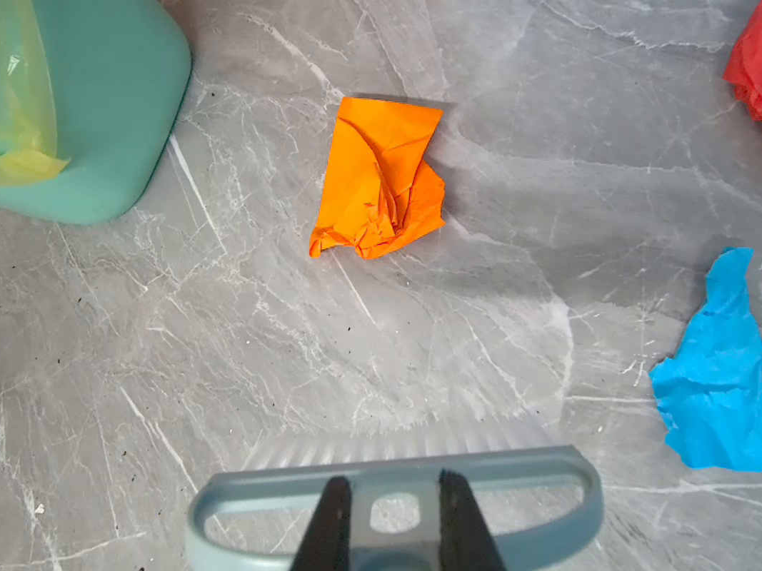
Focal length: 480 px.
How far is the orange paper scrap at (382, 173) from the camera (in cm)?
31.3
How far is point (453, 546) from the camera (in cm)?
7.1
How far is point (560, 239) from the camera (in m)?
0.283
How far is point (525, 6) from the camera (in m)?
0.338
